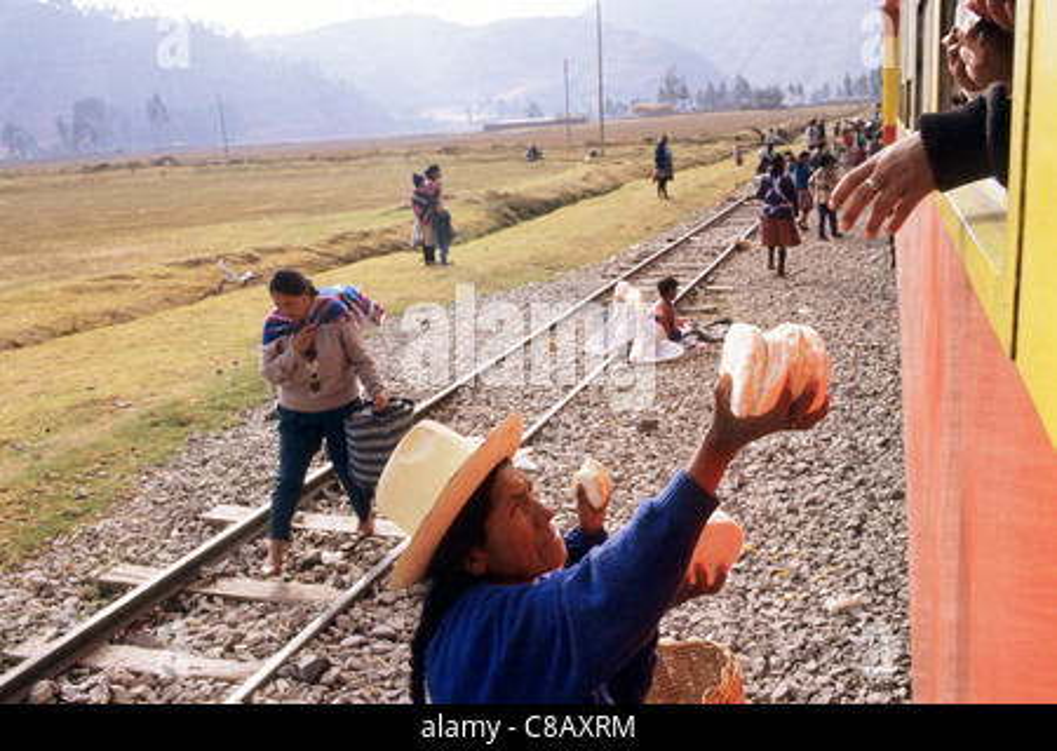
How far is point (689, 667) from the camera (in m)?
3.092
